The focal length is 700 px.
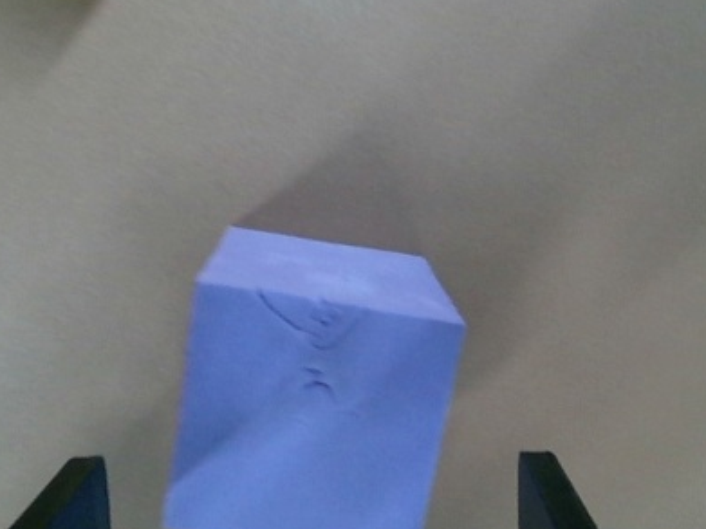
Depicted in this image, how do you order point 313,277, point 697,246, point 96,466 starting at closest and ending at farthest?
point 96,466 → point 313,277 → point 697,246

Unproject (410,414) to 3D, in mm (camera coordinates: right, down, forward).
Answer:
(13, 33, 160)

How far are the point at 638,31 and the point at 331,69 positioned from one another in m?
0.090

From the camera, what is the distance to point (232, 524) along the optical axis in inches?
6.48

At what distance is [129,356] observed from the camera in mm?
214

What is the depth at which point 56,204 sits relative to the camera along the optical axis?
0.202 meters

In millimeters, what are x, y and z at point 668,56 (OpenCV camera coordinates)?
(93, -61, 200)

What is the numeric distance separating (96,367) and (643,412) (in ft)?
0.565

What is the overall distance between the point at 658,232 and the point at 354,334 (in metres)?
0.112

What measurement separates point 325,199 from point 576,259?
0.259 ft

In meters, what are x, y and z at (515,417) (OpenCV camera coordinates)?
(0.052, 0.048, 0.225)

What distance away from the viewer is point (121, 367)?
21.5 centimetres

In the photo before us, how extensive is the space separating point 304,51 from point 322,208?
0.046m

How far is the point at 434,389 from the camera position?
159mm

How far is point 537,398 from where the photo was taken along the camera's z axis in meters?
0.224

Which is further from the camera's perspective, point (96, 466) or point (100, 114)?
point (100, 114)

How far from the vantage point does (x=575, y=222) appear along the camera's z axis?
21.1 centimetres

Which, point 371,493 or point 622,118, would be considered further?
point 622,118

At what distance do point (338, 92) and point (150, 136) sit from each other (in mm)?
55

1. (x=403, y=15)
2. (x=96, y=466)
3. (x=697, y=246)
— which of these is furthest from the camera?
(x=697, y=246)

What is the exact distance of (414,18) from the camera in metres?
0.194

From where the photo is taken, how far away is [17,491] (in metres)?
0.222
